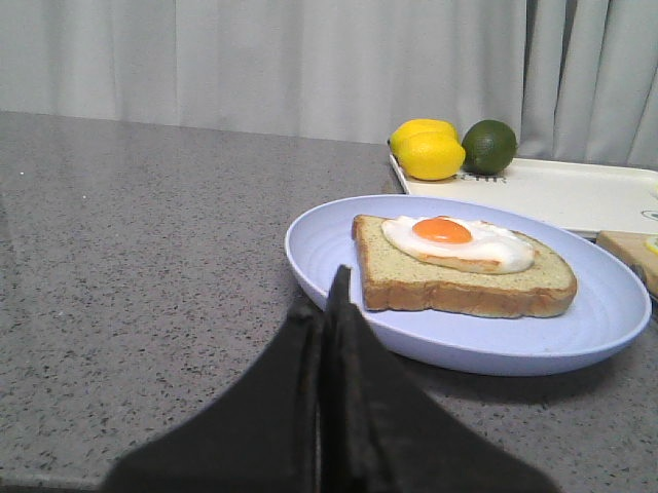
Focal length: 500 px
Q: how much further is the point at column 288, row 80 than the point at column 654, row 450 from the cam
Answer in cm. Number only.
A: 52.0
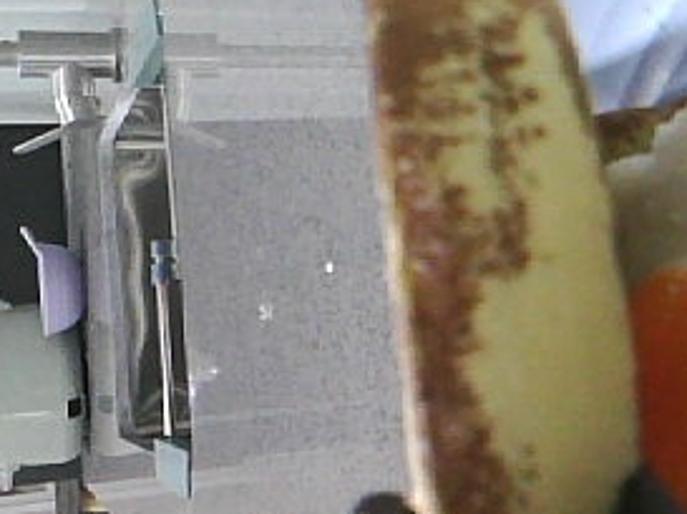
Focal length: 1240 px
Q: how much further is the point at column 300, row 316 than the point at column 678, row 202 from the cam
Answer in cm. Number only.
A: 38.0
